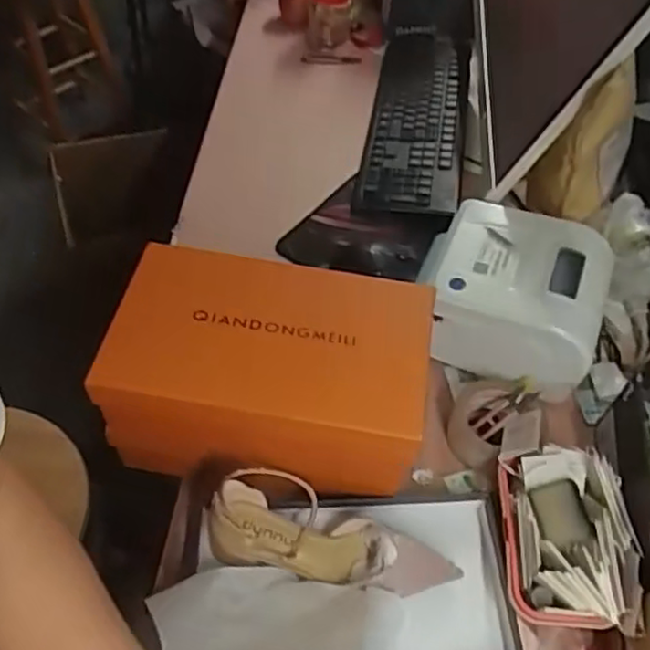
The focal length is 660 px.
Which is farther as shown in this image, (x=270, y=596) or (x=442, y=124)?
(x=442, y=124)

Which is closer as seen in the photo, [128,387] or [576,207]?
[128,387]

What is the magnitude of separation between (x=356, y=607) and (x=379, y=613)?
0.84 inches

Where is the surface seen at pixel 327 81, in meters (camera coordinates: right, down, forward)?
(0.004, -0.420, 1.142)

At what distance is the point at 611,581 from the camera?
1.887 ft

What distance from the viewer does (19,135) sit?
1730 mm

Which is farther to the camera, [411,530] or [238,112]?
[238,112]

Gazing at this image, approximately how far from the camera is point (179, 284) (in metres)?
0.614

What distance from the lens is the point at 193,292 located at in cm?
61.1

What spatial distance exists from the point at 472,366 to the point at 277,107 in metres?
0.659

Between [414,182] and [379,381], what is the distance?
447 mm

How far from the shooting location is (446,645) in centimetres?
59.3

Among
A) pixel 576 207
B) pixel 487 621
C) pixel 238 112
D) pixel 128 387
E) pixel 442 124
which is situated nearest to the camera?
pixel 128 387

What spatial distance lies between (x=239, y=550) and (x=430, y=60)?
0.857 metres

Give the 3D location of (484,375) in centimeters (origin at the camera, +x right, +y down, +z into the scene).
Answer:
(18.5, 5.9, 76.6)

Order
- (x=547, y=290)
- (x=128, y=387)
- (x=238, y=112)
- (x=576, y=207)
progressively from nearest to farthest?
(x=128, y=387)
(x=547, y=290)
(x=576, y=207)
(x=238, y=112)

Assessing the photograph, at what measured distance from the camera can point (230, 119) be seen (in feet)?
3.984

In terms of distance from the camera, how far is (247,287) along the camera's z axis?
2.001 ft

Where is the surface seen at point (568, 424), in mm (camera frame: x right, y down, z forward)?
(276, 113, 751)

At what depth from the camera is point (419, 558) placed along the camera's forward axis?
624 millimetres

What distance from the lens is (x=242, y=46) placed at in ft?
3.859

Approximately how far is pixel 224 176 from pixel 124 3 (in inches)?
39.61

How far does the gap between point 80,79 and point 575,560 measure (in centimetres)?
180.3
